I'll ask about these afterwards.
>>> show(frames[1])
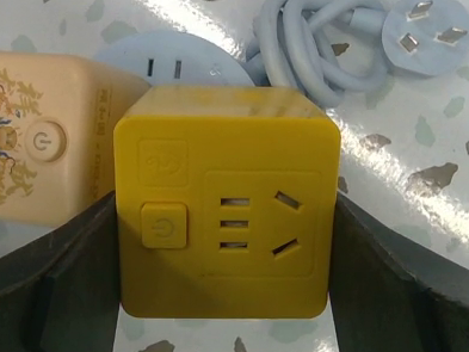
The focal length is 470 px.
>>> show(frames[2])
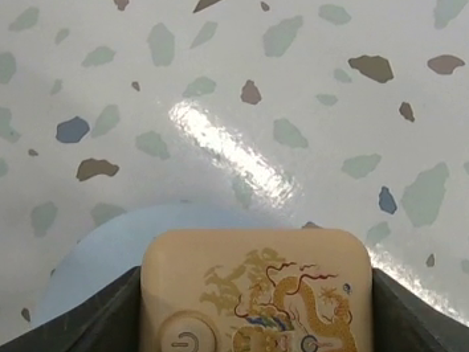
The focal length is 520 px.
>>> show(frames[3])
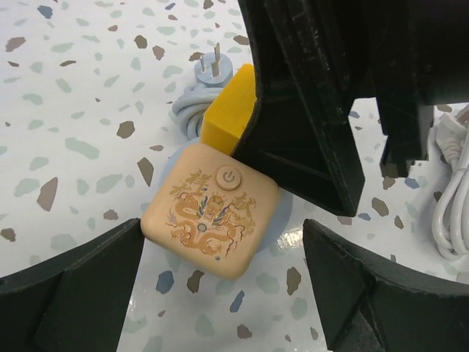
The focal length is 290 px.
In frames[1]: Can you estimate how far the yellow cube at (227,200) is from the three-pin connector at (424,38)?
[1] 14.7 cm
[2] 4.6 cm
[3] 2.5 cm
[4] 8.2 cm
1
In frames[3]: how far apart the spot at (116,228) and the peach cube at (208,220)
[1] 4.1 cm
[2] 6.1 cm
1
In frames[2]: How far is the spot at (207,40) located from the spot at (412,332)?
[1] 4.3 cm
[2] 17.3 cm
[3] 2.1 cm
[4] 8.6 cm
2
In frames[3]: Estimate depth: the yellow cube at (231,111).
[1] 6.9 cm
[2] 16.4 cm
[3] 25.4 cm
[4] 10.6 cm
2
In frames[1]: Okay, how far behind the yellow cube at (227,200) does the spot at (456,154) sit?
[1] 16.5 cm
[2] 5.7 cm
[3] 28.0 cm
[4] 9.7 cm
4
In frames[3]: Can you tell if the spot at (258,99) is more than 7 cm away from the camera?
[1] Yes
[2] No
1
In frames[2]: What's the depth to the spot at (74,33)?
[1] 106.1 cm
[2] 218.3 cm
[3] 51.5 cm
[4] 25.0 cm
4
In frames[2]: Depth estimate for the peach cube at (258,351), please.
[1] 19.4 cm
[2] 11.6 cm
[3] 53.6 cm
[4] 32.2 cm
2
